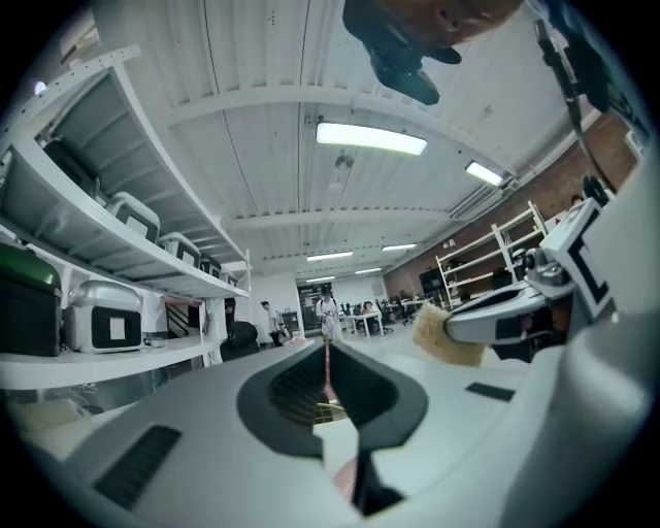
The camera is separated from point x=413, y=309 by 5.4 m.
Point x=455, y=273 appears at a camera distance of 4.2 m.
From the lens, point x=418, y=210 is about 3.4 m away.
Point x=385, y=175 appears at a camera distance of 2.3 m.
